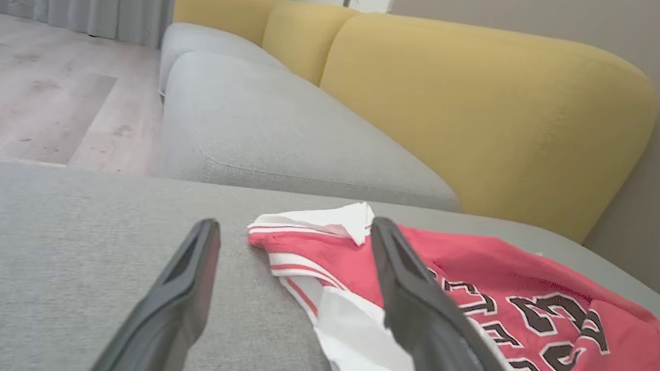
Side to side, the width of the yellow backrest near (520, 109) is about 0.392 m.
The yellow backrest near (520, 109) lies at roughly 0.721 m from the camera.
